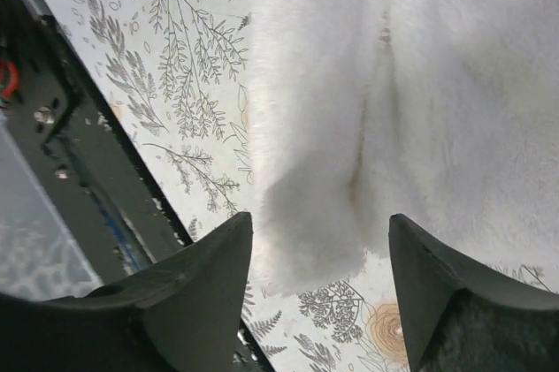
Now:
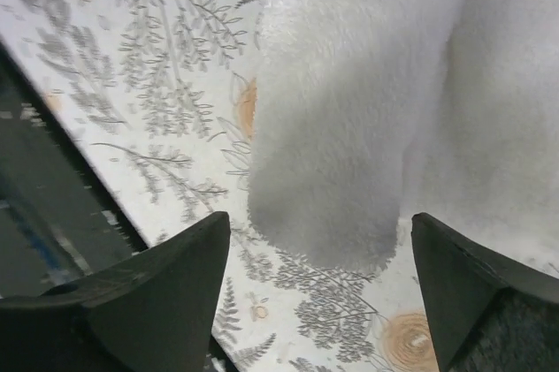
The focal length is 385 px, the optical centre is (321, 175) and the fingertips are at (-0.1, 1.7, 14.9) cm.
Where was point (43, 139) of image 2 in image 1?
[112, 140]
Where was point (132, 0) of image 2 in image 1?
[165, 28]
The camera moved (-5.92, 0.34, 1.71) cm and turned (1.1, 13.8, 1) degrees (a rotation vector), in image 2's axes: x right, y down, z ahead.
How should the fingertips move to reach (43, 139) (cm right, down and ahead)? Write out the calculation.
Same point in image 1: (112, 140)
Lens distortion: small
With the camera's turn undone = (112, 140) rotated by (-1.1, -13.8, -1) degrees = (-29, 147)
Parallax in x = -29 - 43 = -72 px
Pixels from centre = -29 - 321 = -350 px
Depth = (focal length × move right - pixels from centre × move ahead) / parallax = (385 × (-5.92) - (-350) × 1.71) / (-72) = (-2279.2 - (-598.5)) / (-72) = -1680.7 / (-72) = 23.3 cm
Right of the camera ≈ -17.1 cm
Down from the camera ≈ -2.2 cm
From the fingertips = (right, down, depth) - fingertips = (-17.1, -2.2, 23.3) - (-0.1, 1.7, 14.9) = (-17.0, -3.9, 8.4) cm
Between the fingers? no
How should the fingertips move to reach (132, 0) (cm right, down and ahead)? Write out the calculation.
Same point in image 1: (165, 28)
Lens distortion: small
With the camera's turn undone = (165, 28) rotated by (-1.1, -13.8, -1) degrees = (42, 20)
Parallax in x = 42 - 132 = -90 px
Pixels from centre = 42 - 321 = -279 px
Depth = (focal length × move right - pixels from centre × move ahead) / parallax = (385 × (-5.92) - (-279) × 1.71) / (-90) = (-2279.2 - (-477.09)) / (-90) = -1802.11 / (-90) = 20.0 cm
Right of the camera ≈ -10.0 cm
Down from the camera ≈ -9.2 cm
From the fingertips = (right, down, depth) - fingertips = (-10.0, -9.2, 20.0) - (-0.1, 1.7, 14.9) = (-9.9, -10.9, 5.1) cm
Between the fingers? no
